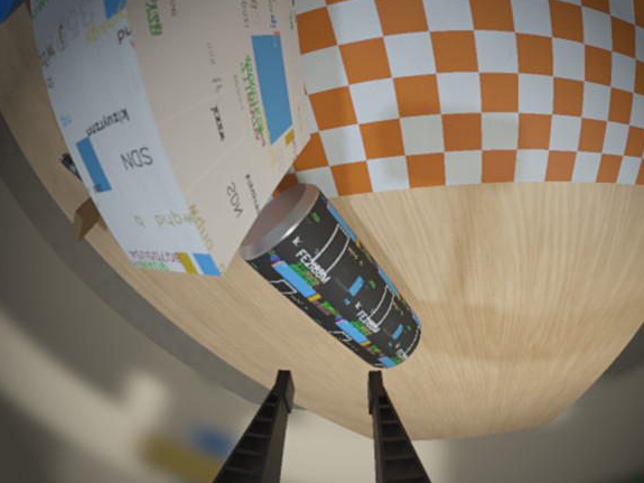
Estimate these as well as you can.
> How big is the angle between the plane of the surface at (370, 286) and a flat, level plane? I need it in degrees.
66 deg
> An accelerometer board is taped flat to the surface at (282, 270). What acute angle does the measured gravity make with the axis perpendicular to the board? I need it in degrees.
7 deg
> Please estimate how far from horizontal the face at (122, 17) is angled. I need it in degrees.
2 deg
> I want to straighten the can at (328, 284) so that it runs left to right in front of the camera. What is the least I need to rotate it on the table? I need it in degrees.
53 deg
